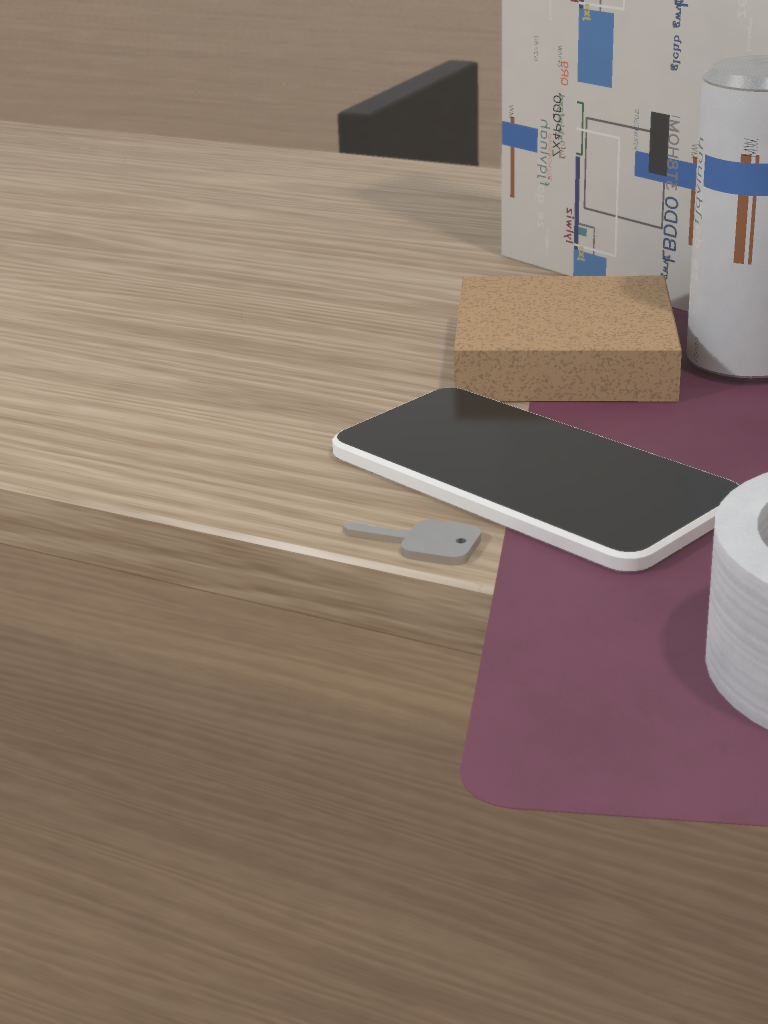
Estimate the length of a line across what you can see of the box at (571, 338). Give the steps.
Real size ≈ 9.7 cm
Endpoints: (455, 338), (678, 338)
Size in the image = 678 - 455 = 223 px
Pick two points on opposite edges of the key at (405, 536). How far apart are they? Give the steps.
Real size ≈ 5.1 cm
Endpoints: (343, 528), (476, 547)
Size in the image = sqrt((476 - 343)^2 + (547 - 528)^2) = 134 px
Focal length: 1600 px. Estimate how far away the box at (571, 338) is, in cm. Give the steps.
Depth = focal length * real size / size in the image = 1600 * 9.7 / 223 = 69.6 cm
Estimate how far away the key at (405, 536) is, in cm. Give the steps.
Depth = focal length * real size / size in the image = 1600 * 5.1 / 134 = 60.9 cm
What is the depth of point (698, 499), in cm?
59.2
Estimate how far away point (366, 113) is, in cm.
263.8
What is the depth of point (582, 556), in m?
0.570
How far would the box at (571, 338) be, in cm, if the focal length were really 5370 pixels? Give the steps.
Depth = focal length * real size / size in the image = 5370 * 9.7 / 223 = 233.6 cm
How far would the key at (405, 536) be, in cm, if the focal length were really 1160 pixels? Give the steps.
Depth = focal length * real size / size in the image = 1160 * 5.1 / 134 = 44.1 cm
